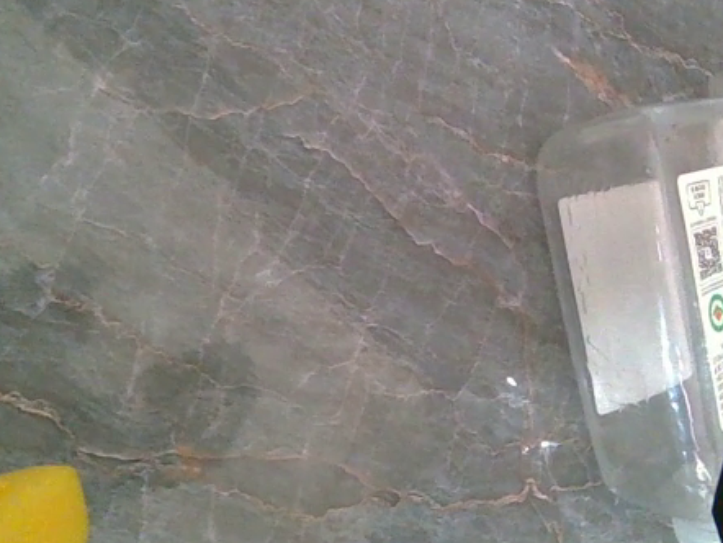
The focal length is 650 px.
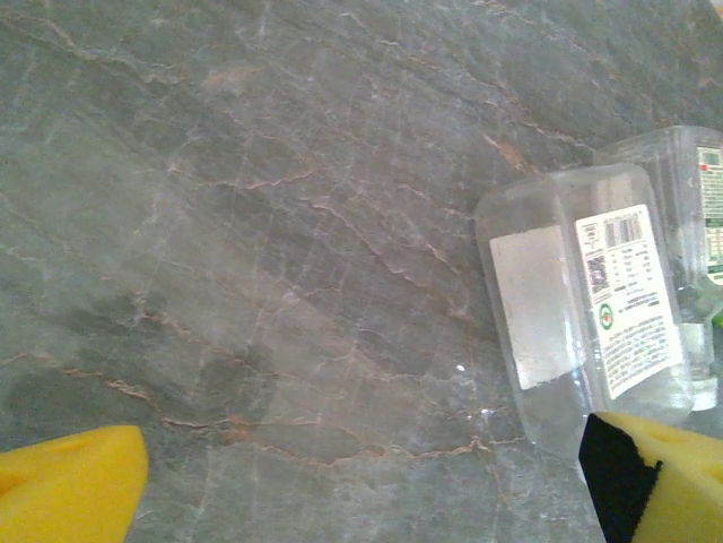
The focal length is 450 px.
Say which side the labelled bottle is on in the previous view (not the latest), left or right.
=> Right.
